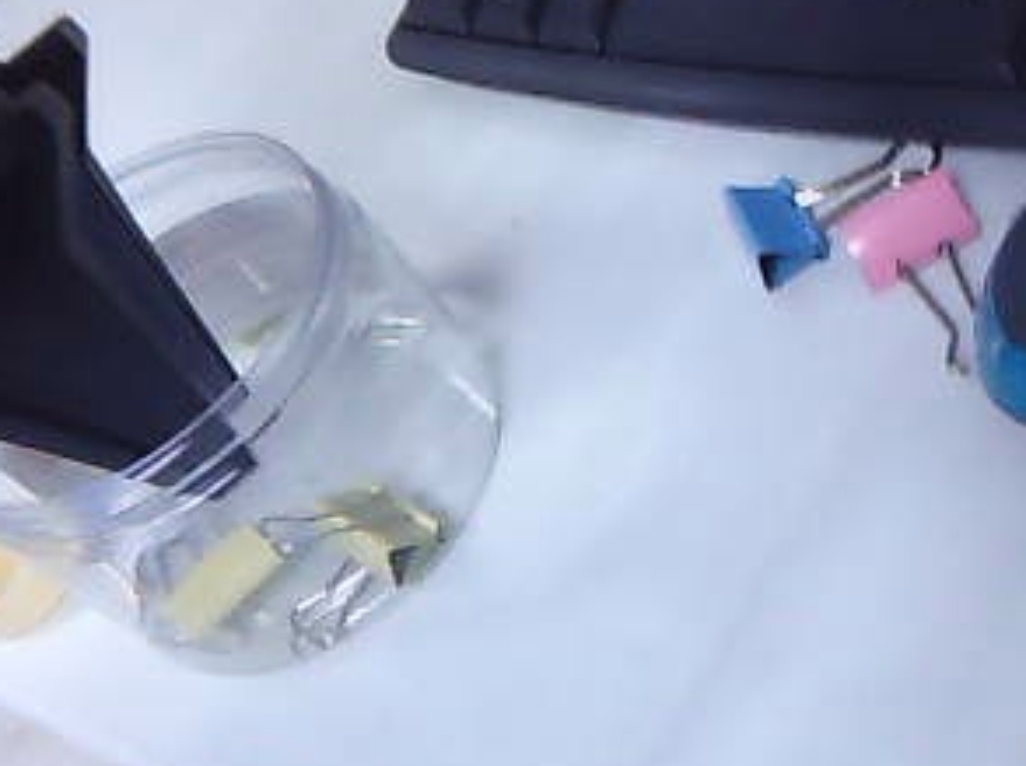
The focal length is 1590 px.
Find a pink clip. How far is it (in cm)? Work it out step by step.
Location: (922, 222)
Endpoints: (855, 257), (962, 197)
Size in pixels = √((962 - 855)² + (257 - 197)²) = 123 px
Physical size ≈ 2.6 cm
Distance = focal length · physical size / size in pixels = 1590 · 2.6 / 123 = 33.6 cm
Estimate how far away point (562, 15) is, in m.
0.408
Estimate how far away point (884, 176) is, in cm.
35.4
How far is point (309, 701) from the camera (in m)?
0.338
